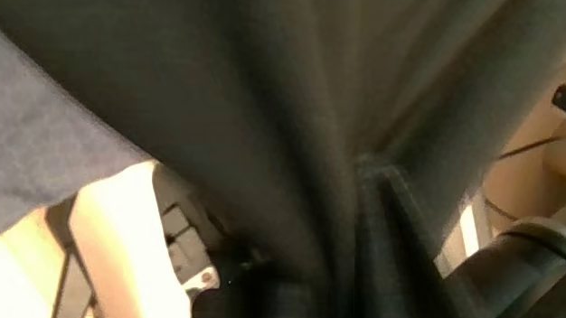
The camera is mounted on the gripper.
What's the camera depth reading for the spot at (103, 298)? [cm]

57.6 cm.

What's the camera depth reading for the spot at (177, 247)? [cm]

62.3 cm.

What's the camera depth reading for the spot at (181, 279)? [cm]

62.8 cm.

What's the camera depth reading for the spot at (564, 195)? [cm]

120.0 cm.

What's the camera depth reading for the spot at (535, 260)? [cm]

40.5 cm.

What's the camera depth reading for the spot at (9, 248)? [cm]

55.9 cm.

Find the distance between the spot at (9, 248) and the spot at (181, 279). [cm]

17.5 cm.

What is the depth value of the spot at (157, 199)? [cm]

56.2 cm.

